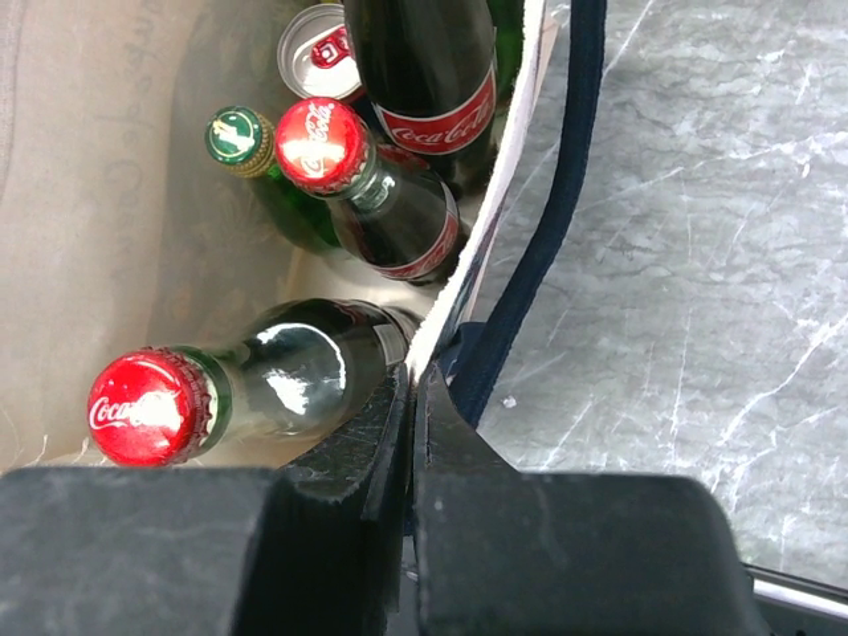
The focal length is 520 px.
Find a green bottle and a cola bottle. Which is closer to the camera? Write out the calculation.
Green bottle: at (240, 135), depth: about 21.3 cm
Cola bottle: at (422, 52), depth: about 18.7 cm
Compare the depths: 18.7 < 21.3
Closer: cola bottle
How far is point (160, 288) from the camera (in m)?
0.266
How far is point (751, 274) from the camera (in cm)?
36.3
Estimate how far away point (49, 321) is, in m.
0.206
